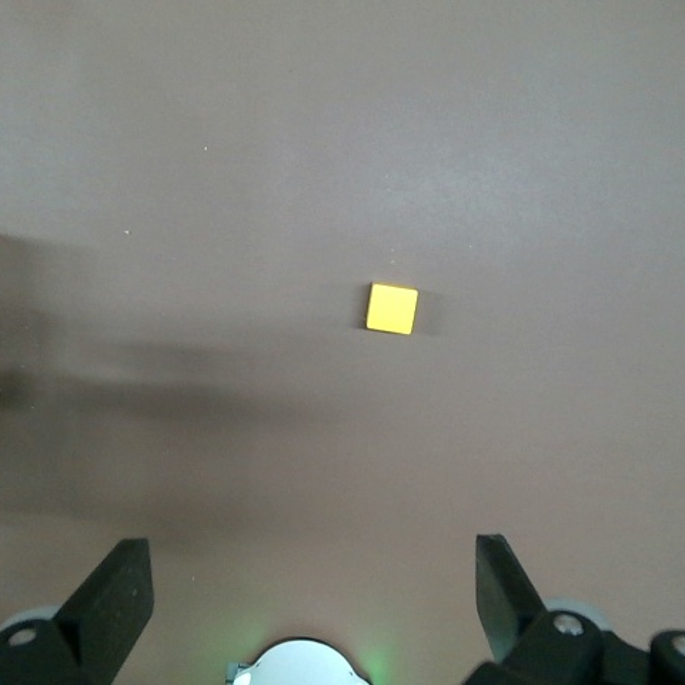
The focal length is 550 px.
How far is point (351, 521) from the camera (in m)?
0.712
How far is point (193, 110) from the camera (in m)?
0.628
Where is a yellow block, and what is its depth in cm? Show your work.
Location: (393, 303)
Endpoints: (388, 332), (395, 285)
Span in pixels = √((395 - 388)² + (332 - 285)²) = 48 px
Real span ≈ 5.2 cm
Distance = focal length × real span / span in pixels = 550 × 5.2 / 48 = 59.6 cm
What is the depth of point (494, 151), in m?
0.625
